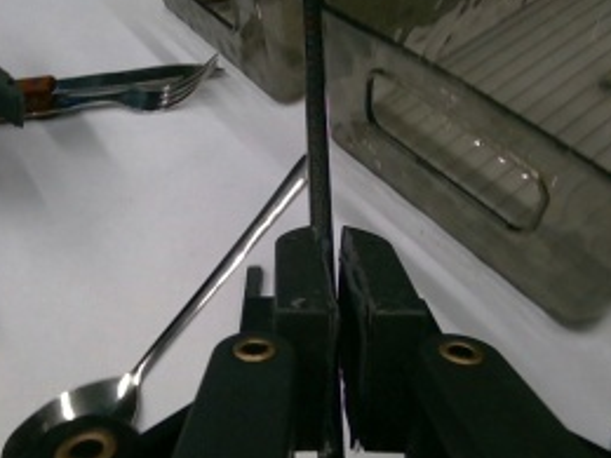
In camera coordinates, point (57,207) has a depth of 0.258 meters.
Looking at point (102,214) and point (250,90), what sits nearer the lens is point (102,214).
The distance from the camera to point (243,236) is 0.236 meters.
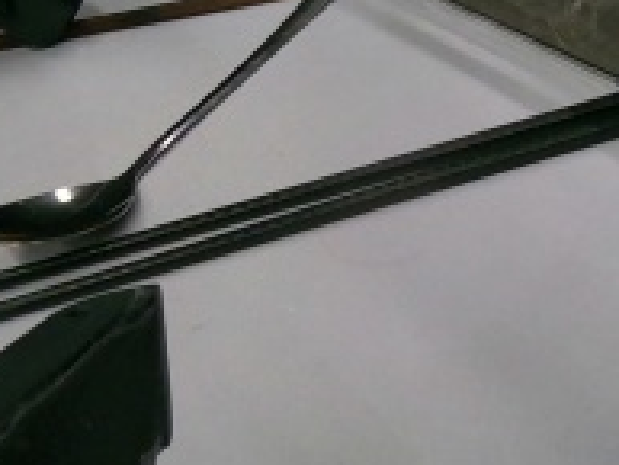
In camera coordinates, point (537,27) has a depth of 0.242 meters.
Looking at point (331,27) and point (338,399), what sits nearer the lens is point (338,399).
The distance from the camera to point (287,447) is 0.159 meters.
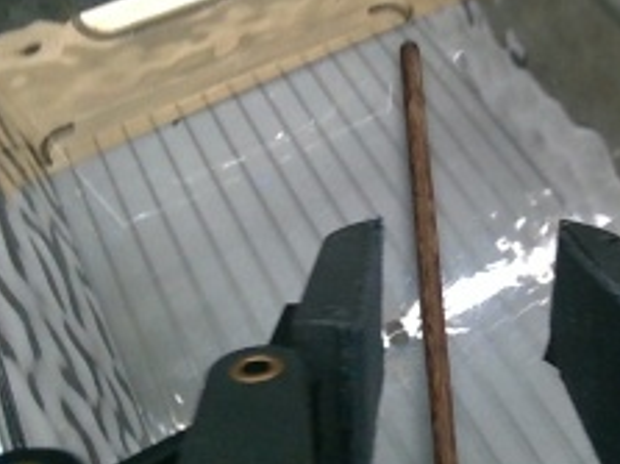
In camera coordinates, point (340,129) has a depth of 0.222 meters.
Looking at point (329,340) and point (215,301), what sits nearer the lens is point (329,340).
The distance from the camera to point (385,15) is 0.243 meters.
